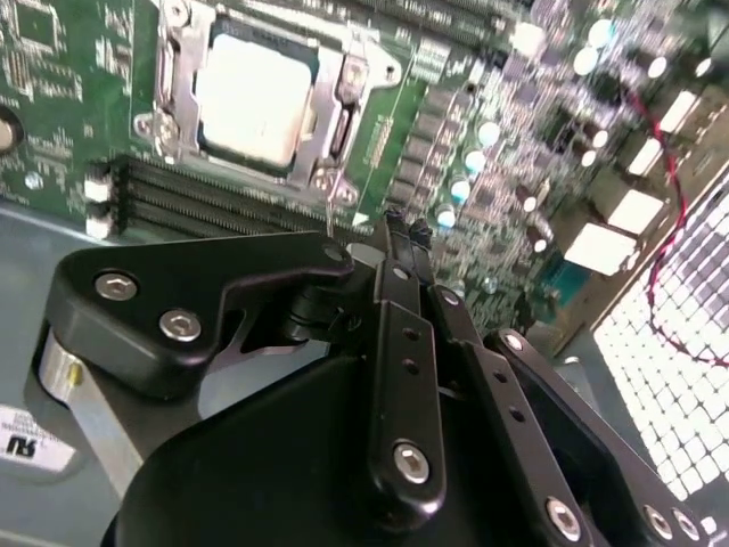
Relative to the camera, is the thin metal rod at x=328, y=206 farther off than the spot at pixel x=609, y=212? Yes.
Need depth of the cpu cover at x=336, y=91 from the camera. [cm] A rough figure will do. 18 centimetres.
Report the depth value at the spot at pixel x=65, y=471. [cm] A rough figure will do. 14 centimetres.
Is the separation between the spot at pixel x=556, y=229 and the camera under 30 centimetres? Yes.
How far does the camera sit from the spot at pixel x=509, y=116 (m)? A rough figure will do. 0.18 metres.
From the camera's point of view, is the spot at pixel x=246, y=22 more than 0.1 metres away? Yes.
